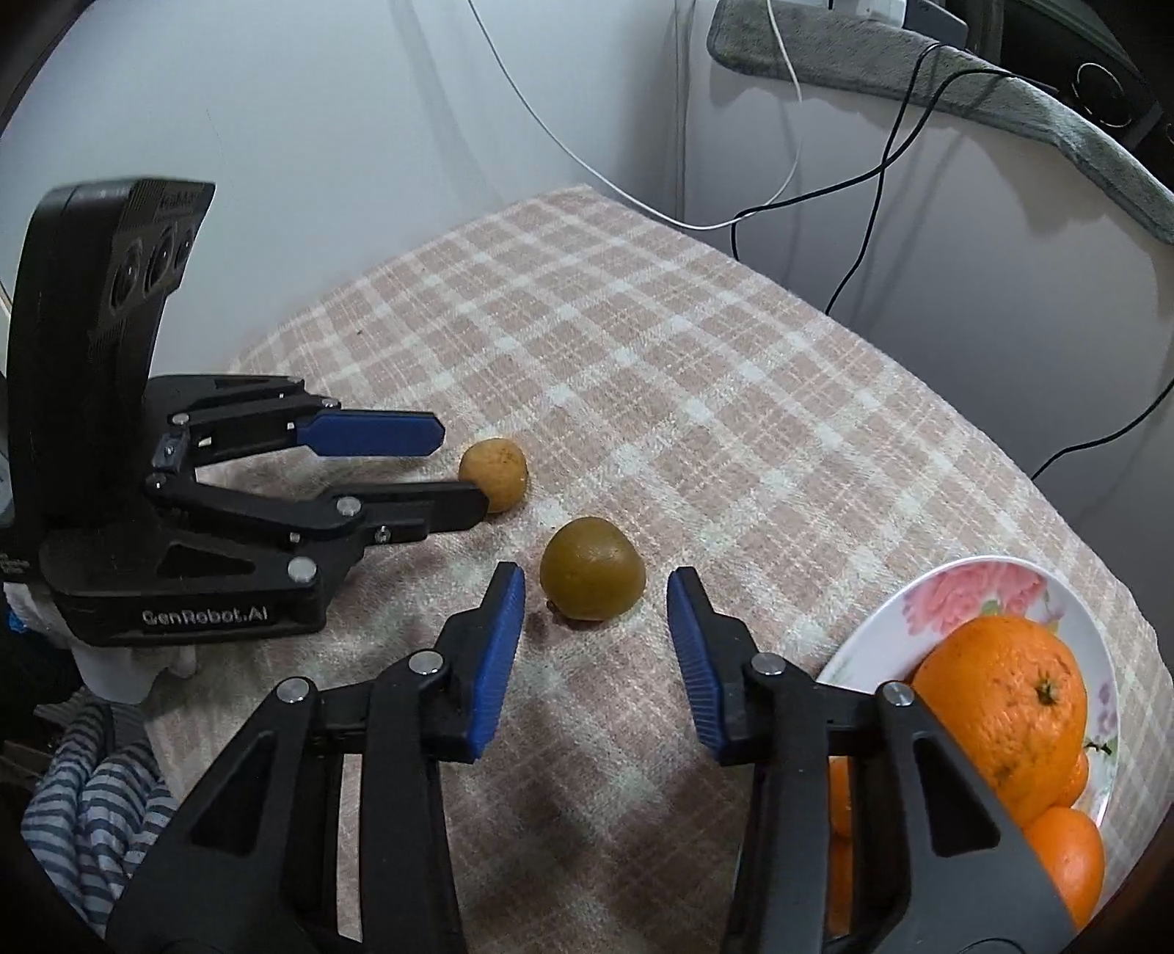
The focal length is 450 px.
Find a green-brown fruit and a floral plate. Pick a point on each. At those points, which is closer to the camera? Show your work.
Green-brown fruit: pixel (593, 569), depth ≈ 13.1 cm
Floral plate: pixel (954, 588), depth ≈ 10.9 cm
Compare the depths: 10.9 < 13.1
Answer: floral plate
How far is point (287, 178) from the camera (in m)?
0.213
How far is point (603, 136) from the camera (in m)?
0.345
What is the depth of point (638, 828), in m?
0.105
